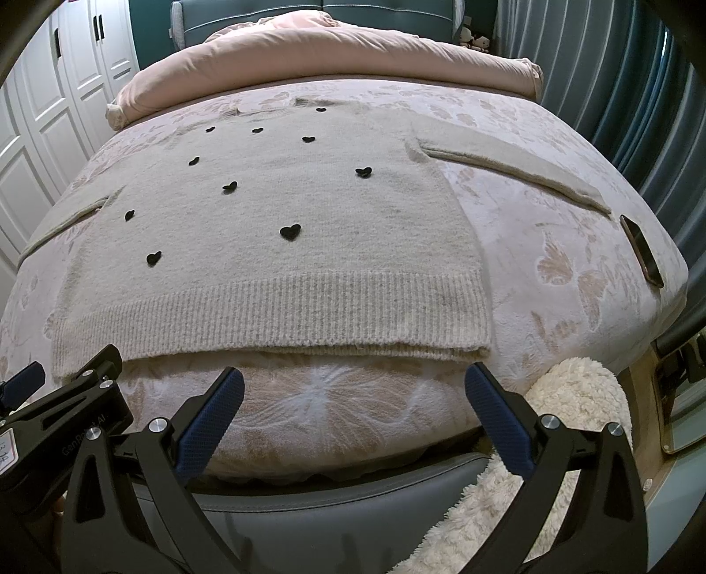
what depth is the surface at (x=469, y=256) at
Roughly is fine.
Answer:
About 9 inches
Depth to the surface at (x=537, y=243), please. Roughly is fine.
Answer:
About 11 inches
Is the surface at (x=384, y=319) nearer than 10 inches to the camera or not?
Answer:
Yep
